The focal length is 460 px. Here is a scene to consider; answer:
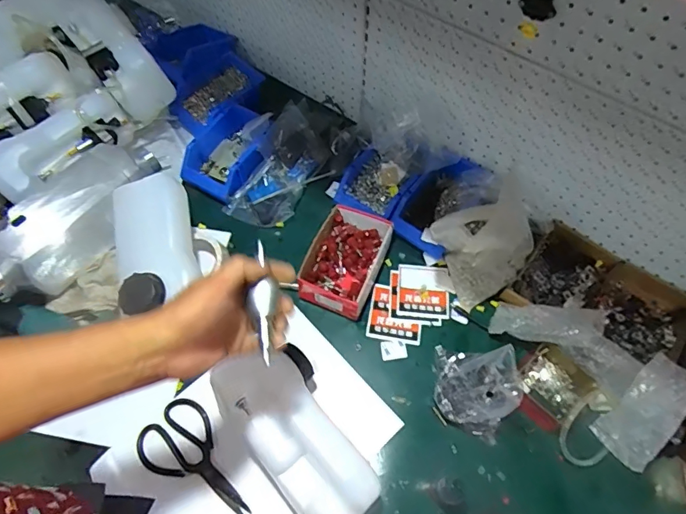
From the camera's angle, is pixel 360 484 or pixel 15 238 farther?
pixel 15 238

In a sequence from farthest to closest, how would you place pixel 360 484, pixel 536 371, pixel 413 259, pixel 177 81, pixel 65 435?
pixel 177 81, pixel 413 259, pixel 536 371, pixel 65 435, pixel 360 484

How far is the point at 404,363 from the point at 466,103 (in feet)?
1.477

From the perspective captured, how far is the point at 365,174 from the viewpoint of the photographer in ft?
2.890

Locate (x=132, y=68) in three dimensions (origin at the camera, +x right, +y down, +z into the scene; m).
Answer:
(-0.373, -0.334, 0.810)

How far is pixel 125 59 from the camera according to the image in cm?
79.9

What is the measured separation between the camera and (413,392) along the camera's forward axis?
2.389 ft

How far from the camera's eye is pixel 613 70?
578 mm

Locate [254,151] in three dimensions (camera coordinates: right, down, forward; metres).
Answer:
(-0.169, -0.202, 0.872)

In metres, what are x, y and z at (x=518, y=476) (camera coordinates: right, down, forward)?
(0.255, 0.321, 0.667)

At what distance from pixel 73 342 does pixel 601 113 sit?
26.86 inches

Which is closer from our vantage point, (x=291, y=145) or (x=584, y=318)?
(x=584, y=318)

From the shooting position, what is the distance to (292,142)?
3.007 feet

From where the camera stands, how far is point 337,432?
1.979ft

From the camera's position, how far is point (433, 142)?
0.858 m

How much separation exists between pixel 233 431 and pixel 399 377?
27.1 cm

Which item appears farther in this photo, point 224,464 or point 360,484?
point 224,464

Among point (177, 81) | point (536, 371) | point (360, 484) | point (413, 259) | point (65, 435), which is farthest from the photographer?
point (177, 81)

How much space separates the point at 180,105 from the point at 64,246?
36.8 cm

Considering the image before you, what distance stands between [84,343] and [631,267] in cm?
82.0

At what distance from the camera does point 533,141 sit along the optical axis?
0.740m

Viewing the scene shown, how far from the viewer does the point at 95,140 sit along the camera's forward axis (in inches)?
32.00

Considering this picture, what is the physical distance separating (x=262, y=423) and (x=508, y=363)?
35.7cm
